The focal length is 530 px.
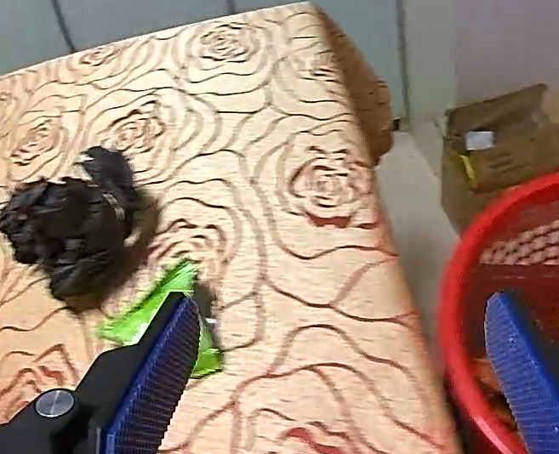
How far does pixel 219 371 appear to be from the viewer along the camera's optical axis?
0.775ft

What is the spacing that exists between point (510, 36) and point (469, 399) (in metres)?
0.914

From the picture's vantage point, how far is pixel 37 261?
307mm

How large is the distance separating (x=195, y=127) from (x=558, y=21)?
879mm

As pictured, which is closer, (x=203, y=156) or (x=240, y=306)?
(x=240, y=306)

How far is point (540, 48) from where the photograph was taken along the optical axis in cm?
93.8

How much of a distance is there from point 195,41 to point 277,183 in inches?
9.26

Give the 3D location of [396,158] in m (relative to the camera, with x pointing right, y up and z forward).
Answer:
(0.301, 0.175, 1.315)

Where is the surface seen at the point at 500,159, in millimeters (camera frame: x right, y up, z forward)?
(419, 124, 928)

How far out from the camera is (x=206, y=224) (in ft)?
0.997

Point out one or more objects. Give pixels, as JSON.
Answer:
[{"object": "bright green wrapper", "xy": [152, 310]}]

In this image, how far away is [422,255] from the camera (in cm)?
109.5

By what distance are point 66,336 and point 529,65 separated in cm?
102.4

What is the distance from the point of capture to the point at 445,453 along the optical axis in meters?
0.188

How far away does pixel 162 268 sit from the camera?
287 mm

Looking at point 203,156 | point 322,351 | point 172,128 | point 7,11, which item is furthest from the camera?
point 7,11

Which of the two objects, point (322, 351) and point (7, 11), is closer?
point (322, 351)

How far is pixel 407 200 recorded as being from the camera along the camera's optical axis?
1.210m
